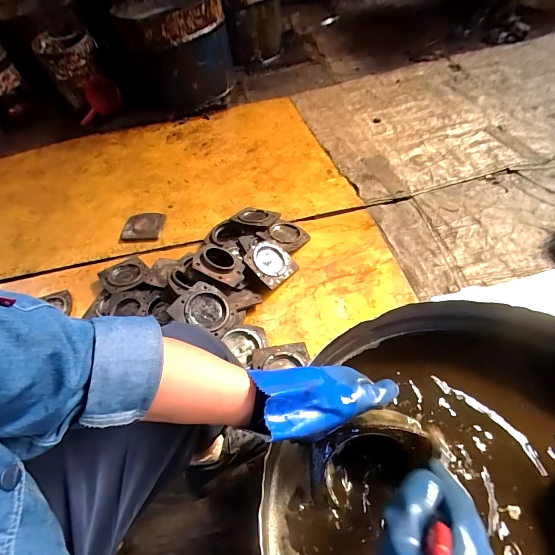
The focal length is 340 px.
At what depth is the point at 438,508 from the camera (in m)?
0.29

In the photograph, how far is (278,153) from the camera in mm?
1887

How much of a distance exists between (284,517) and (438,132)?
1.92 metres

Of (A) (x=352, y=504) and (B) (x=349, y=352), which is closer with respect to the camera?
(A) (x=352, y=504)

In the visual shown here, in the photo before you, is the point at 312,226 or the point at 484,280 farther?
the point at 312,226

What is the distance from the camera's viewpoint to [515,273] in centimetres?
108.7

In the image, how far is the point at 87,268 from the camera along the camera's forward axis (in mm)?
1333

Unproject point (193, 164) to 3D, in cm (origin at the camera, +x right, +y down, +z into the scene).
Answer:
(-46.1, -61.4, 189.6)

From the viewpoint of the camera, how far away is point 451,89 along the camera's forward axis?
88.74 inches

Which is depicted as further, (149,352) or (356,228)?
(356,228)

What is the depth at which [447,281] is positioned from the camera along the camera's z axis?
1089 millimetres

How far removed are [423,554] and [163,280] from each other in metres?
1.06

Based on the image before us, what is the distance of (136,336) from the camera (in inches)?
13.00

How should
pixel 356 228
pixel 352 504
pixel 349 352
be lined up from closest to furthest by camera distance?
pixel 352 504, pixel 349 352, pixel 356 228

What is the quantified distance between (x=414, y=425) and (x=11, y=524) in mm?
436

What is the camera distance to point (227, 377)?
1.185 ft

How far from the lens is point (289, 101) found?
2607 millimetres

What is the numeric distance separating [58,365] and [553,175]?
5.990 ft

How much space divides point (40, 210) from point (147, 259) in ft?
2.91

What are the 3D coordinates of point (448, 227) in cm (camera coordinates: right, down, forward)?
(61.8, -17.9, 127.3)

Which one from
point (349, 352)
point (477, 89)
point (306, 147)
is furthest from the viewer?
point (477, 89)

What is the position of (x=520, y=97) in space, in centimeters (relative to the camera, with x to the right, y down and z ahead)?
(134.6, -99.2, 199.9)

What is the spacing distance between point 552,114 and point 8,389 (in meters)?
2.39
